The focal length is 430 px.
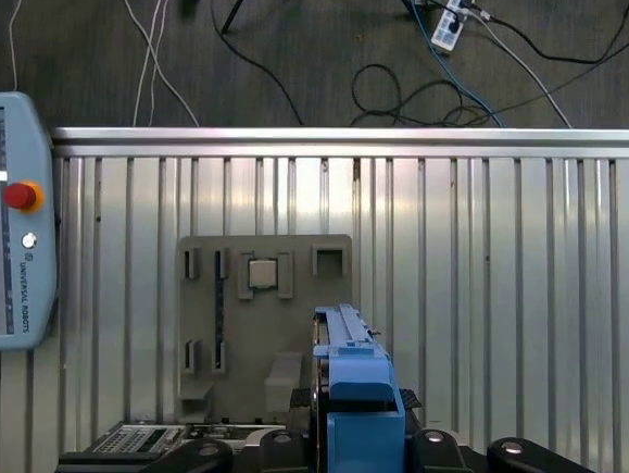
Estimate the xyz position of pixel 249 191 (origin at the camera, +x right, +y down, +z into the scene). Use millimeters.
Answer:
(-80, -55, 533)

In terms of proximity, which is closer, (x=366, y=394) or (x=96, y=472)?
(x=366, y=394)

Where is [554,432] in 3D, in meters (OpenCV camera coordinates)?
(0.295, 0.240, 0.515)

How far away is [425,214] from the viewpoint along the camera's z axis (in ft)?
1.741

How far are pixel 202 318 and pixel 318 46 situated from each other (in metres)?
1.148

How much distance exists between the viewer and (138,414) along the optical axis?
1.708ft

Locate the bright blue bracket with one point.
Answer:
(362, 417)

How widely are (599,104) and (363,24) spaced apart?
0.818 metres

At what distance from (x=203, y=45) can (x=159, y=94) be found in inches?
8.47

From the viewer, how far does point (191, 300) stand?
0.518 meters

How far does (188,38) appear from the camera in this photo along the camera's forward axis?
141.2 centimetres

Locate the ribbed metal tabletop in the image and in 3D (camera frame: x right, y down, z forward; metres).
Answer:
(498, 303), at (0.226, 0.083, 0.524)

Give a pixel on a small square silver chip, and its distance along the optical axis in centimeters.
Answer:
(262,273), 51.0 centimeters

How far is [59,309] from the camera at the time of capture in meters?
0.529

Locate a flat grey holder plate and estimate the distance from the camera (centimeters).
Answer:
[264,325], 51.5 centimeters

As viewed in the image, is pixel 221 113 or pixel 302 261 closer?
pixel 302 261

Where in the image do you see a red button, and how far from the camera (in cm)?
(21, 196), 47.6 cm

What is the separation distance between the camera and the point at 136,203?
534 mm

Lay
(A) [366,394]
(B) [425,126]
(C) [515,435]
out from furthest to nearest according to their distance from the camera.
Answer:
(B) [425,126] > (C) [515,435] > (A) [366,394]

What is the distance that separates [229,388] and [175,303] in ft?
0.398

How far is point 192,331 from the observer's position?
20.33 inches

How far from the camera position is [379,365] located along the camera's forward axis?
0.127 m
